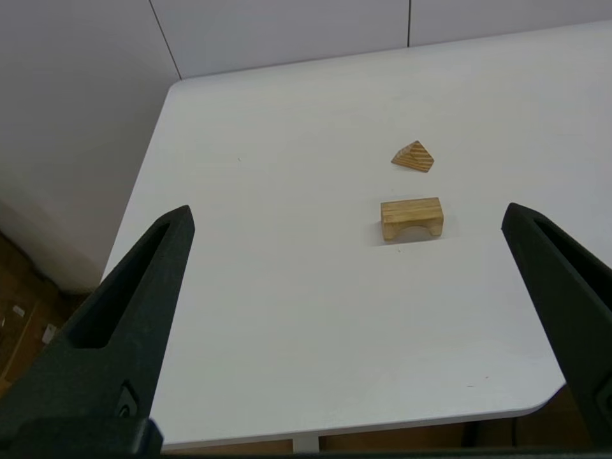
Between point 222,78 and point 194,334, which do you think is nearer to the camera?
point 194,334

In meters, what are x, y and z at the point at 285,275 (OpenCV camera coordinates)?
(-0.020, 0.047, 0.423)

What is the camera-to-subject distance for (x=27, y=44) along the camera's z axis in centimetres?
69.5

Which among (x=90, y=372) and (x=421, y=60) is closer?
(x=90, y=372)

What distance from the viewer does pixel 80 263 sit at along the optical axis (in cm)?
121.9

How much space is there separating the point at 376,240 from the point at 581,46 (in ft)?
1.690

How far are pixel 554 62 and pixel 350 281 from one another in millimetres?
504

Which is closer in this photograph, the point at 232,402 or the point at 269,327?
the point at 232,402

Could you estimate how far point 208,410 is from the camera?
13.52 inches

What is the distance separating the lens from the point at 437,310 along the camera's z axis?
0.371 metres

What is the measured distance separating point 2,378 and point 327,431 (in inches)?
44.78

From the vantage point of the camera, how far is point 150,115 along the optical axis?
79.9 cm

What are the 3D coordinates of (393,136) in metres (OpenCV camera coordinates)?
(0.117, -0.125, 0.550)

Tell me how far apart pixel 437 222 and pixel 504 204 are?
94 mm

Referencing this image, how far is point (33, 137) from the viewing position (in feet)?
2.759

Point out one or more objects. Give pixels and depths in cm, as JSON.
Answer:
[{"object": "small striped triangular block", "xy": [414, 156], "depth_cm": 49.5}, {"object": "arched block", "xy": [411, 218], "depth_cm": 40.9}]

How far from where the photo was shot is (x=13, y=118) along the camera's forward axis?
80.6 cm

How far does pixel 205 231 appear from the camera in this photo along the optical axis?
48.2 centimetres
